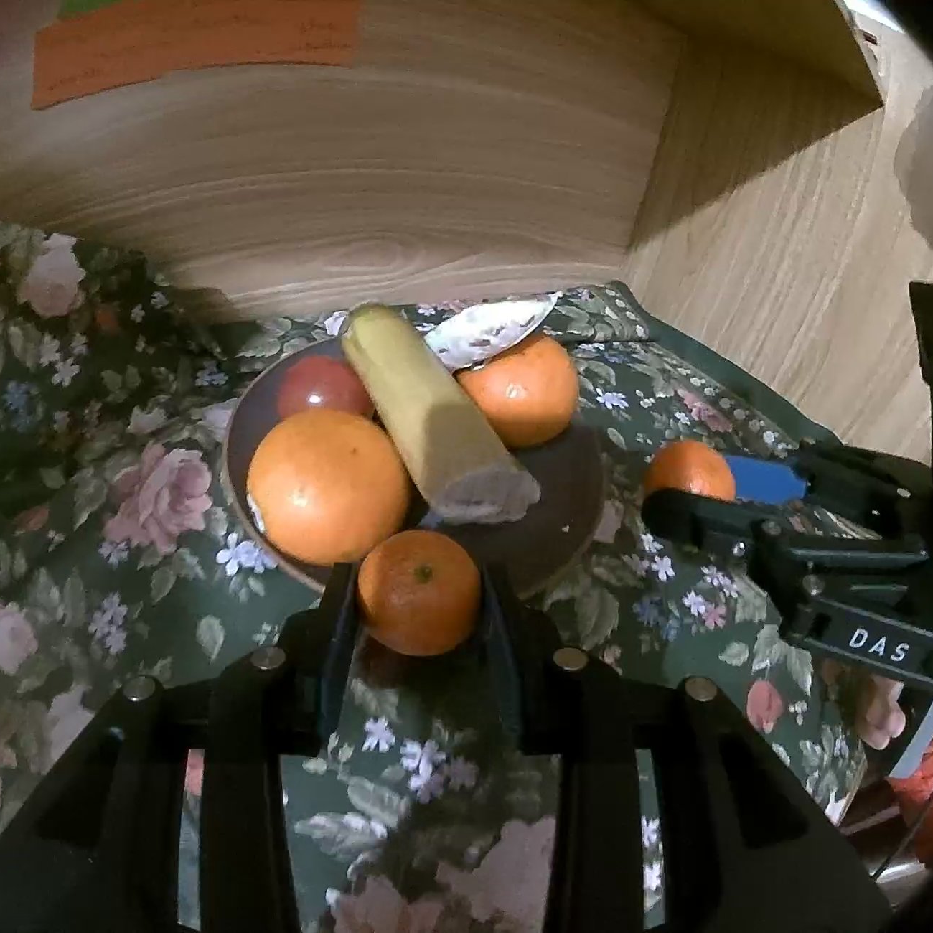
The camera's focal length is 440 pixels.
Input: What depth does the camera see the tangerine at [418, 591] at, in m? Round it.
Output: Its depth is about 0.10 meters.
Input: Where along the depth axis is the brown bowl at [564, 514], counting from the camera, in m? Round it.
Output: About 0.20 meters from the camera.
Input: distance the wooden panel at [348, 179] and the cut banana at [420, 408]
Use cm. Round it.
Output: Around 20 centimeters.
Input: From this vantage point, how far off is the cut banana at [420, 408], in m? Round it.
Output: It's about 0.16 meters away.
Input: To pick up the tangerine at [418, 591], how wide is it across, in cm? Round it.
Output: About 3 centimeters, judging by the image.
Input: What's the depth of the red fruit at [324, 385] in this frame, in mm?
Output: Looks like 190 millimeters.
